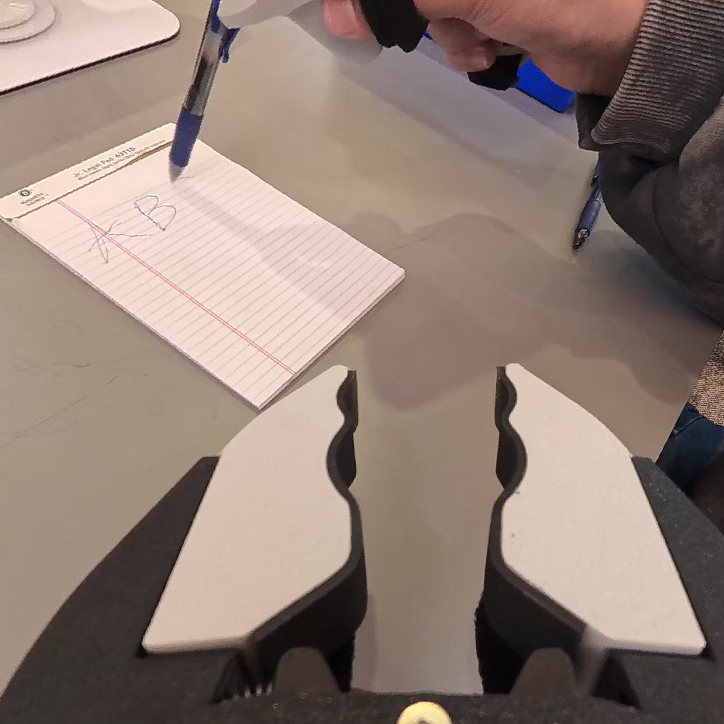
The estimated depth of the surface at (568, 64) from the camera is 22.8 cm.
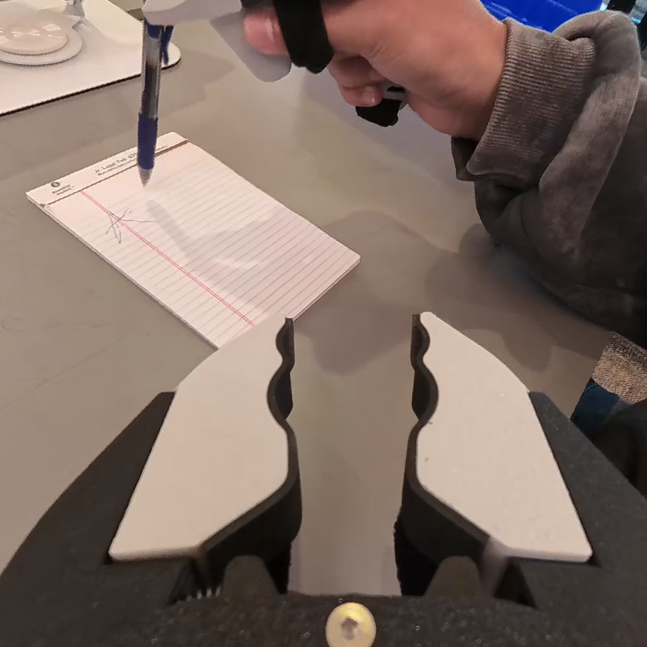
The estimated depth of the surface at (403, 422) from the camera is 24.5 cm.
